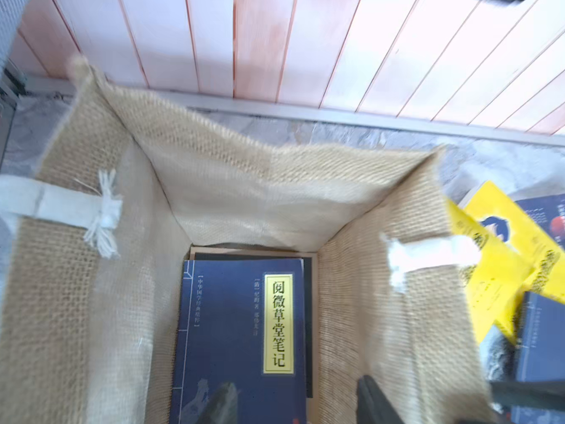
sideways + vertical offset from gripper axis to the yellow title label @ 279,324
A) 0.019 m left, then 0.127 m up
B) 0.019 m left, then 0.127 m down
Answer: B
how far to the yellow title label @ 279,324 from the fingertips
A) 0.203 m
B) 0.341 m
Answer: A
